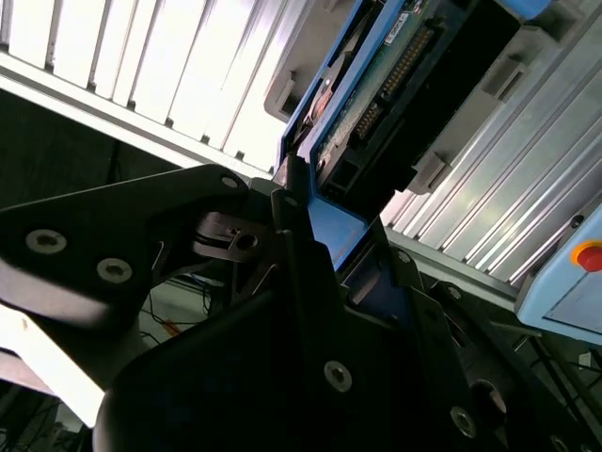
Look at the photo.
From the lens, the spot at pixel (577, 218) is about 43 centimetres away.
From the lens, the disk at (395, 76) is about 12 centimetres away.
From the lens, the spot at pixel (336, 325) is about 8 centimetres away.
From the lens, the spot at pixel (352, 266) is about 14 centimetres away.
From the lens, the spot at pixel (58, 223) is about 7 centimetres away.
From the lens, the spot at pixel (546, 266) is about 45 centimetres away.
